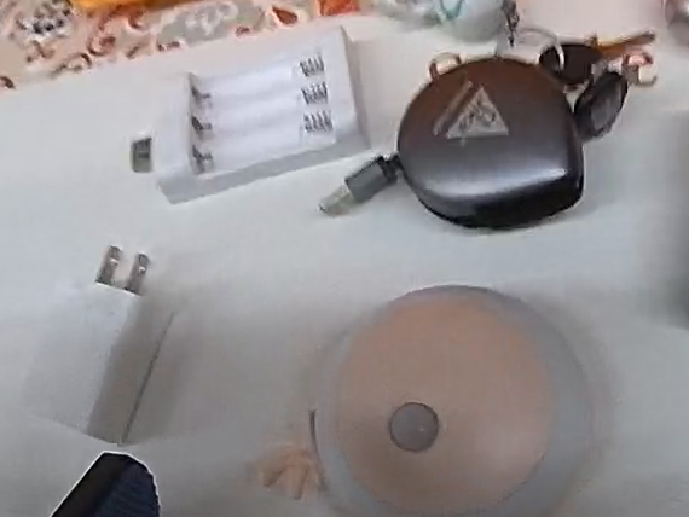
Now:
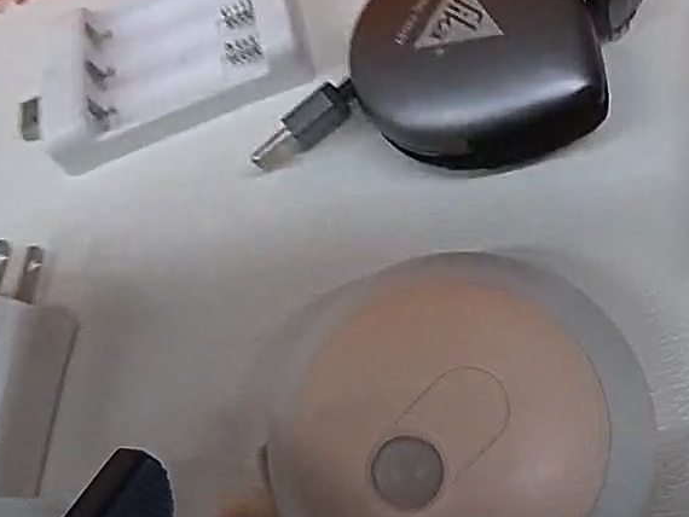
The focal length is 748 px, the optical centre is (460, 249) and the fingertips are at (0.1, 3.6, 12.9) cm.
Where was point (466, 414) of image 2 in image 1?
[456, 397]
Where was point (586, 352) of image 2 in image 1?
[547, 365]
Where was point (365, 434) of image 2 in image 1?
[387, 400]
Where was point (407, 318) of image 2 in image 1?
[423, 326]
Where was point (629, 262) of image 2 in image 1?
[588, 303]
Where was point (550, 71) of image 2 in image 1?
[541, 162]
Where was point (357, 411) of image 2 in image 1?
[380, 389]
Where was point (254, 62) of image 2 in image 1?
[325, 133]
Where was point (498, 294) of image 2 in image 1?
[489, 317]
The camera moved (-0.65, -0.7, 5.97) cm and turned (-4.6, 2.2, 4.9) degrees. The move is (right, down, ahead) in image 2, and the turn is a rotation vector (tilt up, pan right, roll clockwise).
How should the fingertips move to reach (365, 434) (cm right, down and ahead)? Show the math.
In image 1: (387, 400)
Lens distortion: small
With the camera's turn undone = (387, 400) rotated by (4.6, -2.2, -4.9) degrees = (370, 346)
Shift in y = 346 − 434 = -88 px
Pixels from centre = 346 − 249 = 97 px
Depth = (focal length × move down − pixels from centre × move ahead) ÷ shift = (748 × (-0.7) − 97 × 5.97) ÷ (-88) = (-523.6 − 579.09) ÷ (-88) = -1102.69 ÷ (-88) = 12.5 cm
Right of the camera = (x − centre x) × depth ÷ focal length = (365 − 460) × 12.5 ÷ 748 = -1.6 cm
Down from the camera = (y − centre y) × depth ÷ focal length = (434 − 249) × 12.5 ÷ 748 = 3.1 cm
Offset = (right, down, depth) − fingertips = (-1.6, 3.1, 12.5) − (0.1, 3.6, 12.9) = (-1.7, -0.5, -0.4) cm
Between the fingers? yes
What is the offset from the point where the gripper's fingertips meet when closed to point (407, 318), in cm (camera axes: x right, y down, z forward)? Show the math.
In image 1: (423, 326)
Lens distortion: small
With the camera's turn undone = (423, 326) rotated by (4.6, -2.2, -4.9) degrees = (399, 270)
Shift in y = 270 − 318 = -48 px
Pixels from centre = 270 − 249 = 21 px
Depth = (focal length × move down − pixels from centre × move ahead) ÷ shift = (748 × (-0.7) − 21 × 5.97) ÷ (-48) = (-523.6 − 125.37) ÷ (-48) = -648.97 ÷ (-48) = 13.5 cm
Right of the camera = (x − centre x) × depth ÷ focal length = (407 − 460) × 13.5 ÷ 748 = -1.0 cm
Down from the camera = (y − centre y) × depth ÷ focal length = (318 − 249) × 13.5 ÷ 748 = 1.2 cm
Offset = (right, down, depth) − fingertips = (-1.0, 1.2, 13.5) − (0.1, 3.6, 12.9) = (-1.1, -2.4, 0.6) cm
Between the fingers? no
